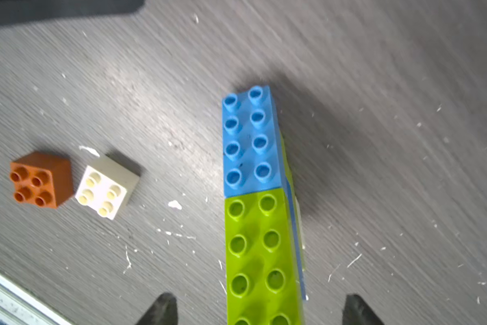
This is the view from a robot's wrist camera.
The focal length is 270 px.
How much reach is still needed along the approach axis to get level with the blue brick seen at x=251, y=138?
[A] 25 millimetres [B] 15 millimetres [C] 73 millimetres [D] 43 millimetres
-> [C] 73 millimetres
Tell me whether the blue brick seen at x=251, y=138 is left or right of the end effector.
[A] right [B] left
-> [B] left
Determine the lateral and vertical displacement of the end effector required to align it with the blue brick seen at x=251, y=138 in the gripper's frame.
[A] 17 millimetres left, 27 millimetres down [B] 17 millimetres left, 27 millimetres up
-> [B] 17 millimetres left, 27 millimetres up
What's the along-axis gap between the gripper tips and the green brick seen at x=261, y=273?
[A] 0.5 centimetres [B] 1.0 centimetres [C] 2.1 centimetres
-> [C] 2.1 centimetres
